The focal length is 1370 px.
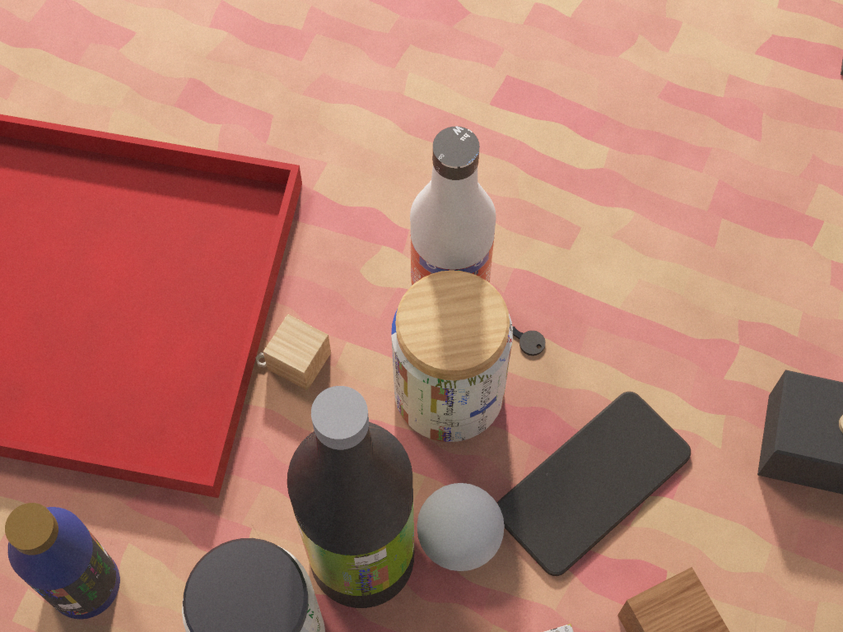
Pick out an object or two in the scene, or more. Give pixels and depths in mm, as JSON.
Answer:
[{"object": "phone", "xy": [593, 482], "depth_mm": 1010}, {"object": "block", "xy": [297, 351], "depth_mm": 1024}]

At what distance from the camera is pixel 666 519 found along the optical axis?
3.305 ft

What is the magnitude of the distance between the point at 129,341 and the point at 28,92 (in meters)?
0.255

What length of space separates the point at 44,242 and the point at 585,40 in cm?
48.6

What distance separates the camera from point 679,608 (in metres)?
0.931

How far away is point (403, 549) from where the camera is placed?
89.6 cm

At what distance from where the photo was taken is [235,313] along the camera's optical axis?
107.2 cm

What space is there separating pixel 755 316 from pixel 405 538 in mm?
364

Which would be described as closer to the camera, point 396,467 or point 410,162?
point 396,467

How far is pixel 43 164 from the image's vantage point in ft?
3.702

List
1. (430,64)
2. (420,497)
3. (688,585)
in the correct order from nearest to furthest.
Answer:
(688,585)
(420,497)
(430,64)

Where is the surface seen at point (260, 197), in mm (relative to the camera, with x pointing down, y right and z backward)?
(-97, -131, -1115)

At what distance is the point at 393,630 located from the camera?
0.974 m

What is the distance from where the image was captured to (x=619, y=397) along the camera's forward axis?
103.8cm

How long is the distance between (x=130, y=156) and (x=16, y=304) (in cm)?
15.5

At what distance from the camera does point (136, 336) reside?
1065mm

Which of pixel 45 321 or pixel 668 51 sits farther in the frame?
pixel 668 51

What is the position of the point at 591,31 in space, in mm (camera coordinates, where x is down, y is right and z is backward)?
(-246, 147, -1186)
